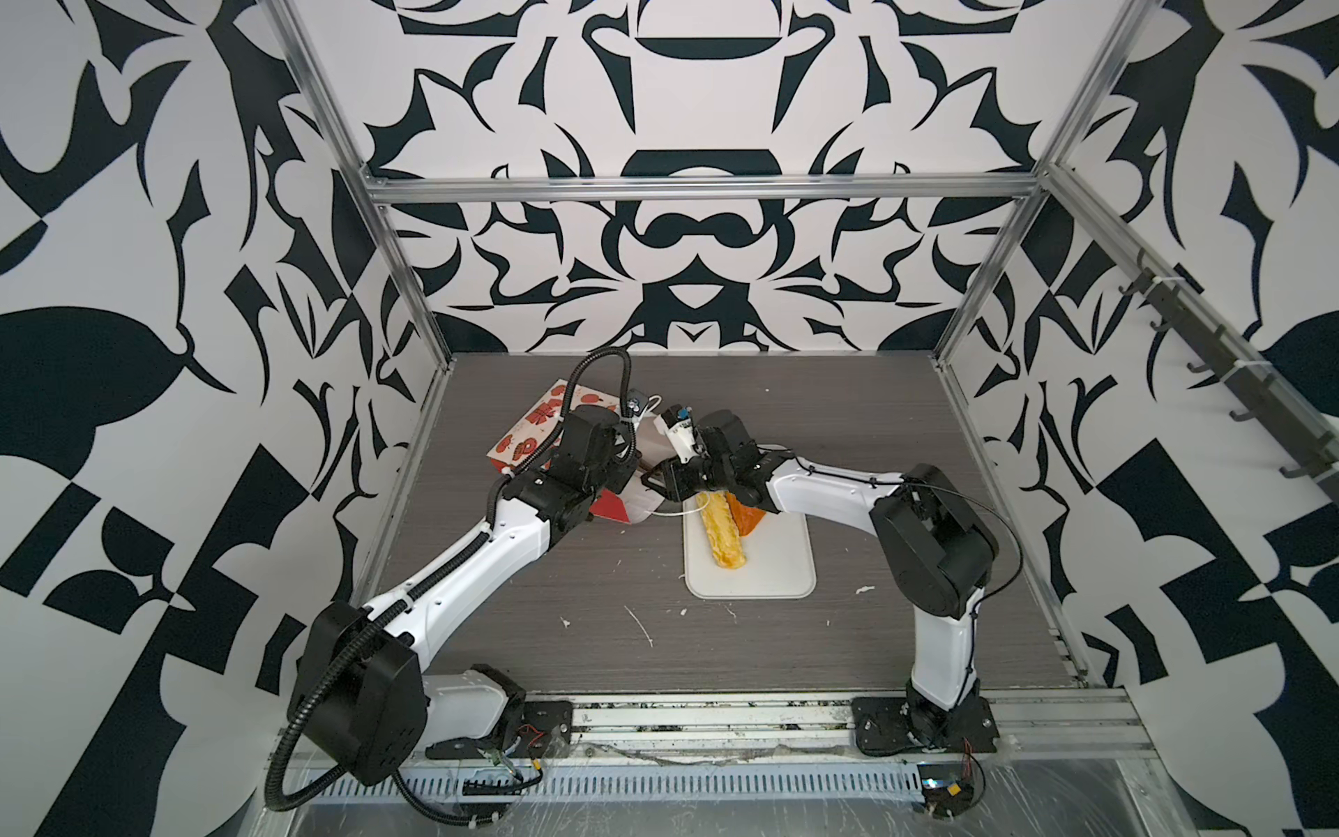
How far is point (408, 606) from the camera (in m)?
0.440
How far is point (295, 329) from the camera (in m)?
0.797
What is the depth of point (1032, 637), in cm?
85.2
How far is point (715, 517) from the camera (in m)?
0.931
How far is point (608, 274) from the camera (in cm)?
111.5
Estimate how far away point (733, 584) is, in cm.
88.5
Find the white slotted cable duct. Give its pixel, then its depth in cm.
(428, 785), 71.3 cm
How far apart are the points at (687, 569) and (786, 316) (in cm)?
61.8
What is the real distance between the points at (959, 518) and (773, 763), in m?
0.450
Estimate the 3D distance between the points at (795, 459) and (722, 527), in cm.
26.9
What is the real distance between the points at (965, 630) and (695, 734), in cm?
41.0
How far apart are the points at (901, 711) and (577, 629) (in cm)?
49.7
